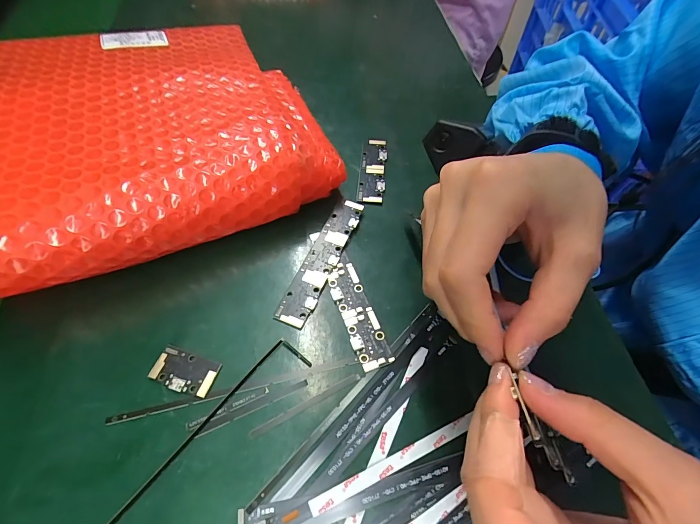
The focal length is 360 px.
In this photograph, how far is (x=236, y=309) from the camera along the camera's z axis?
9.27 inches

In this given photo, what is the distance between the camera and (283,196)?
9.85 inches

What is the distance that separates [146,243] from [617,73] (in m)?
0.331

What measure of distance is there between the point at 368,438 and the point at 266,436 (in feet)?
0.184

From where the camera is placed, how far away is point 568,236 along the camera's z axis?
0.142 meters

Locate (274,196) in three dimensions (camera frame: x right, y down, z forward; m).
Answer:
(-0.052, -0.045, 0.247)

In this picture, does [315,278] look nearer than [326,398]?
No

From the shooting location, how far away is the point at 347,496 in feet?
0.591

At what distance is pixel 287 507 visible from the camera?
0.178 meters

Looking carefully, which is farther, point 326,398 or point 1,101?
point 1,101

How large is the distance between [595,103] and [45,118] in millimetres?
357

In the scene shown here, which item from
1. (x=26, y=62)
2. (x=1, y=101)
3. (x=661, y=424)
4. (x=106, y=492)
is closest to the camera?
(x=106, y=492)

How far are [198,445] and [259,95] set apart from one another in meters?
0.242

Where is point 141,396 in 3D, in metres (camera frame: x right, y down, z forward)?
(-0.119, 0.076, 0.204)

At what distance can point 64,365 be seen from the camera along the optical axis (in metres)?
0.210

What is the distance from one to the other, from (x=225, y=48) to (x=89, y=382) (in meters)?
0.285

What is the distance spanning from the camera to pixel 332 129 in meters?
0.347

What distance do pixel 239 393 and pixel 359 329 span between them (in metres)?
0.081

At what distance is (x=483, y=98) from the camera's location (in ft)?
1.197

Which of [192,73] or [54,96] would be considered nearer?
[54,96]

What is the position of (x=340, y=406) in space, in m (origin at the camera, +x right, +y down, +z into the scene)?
(-0.005, 0.083, 0.206)

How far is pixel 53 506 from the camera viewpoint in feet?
0.573

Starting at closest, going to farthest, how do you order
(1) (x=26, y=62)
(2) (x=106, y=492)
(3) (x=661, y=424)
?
(2) (x=106, y=492) → (3) (x=661, y=424) → (1) (x=26, y=62)
